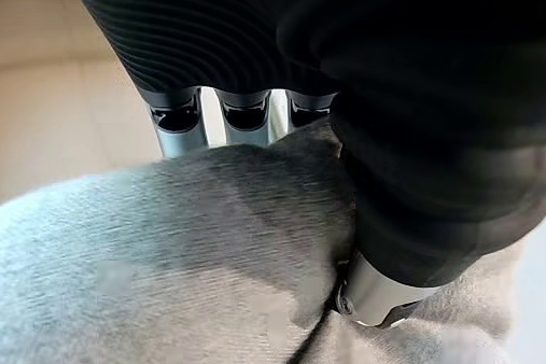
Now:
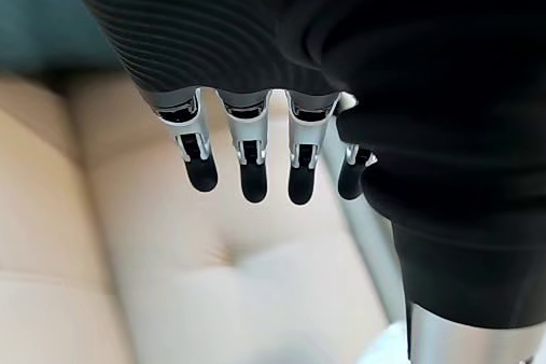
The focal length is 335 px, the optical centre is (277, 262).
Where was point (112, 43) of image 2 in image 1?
on the gripper
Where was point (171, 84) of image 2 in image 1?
on the gripper
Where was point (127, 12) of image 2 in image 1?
on the gripper
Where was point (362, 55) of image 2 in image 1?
on the gripper
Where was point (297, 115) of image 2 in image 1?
on the gripper
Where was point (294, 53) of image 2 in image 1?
on the gripper
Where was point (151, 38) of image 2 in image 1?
on the gripper
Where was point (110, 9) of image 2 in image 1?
on the gripper
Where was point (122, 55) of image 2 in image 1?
on the gripper
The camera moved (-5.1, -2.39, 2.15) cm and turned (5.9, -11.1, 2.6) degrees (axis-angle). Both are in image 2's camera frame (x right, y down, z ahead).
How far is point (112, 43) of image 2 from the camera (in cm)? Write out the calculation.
Same point in image 1: it moves with the camera, so can't triangulate
Depth ≈ 7.8 cm
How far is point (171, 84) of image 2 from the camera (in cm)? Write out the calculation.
Same point in image 1: it moves with the camera, so can't triangulate
Depth ≈ 9.2 cm
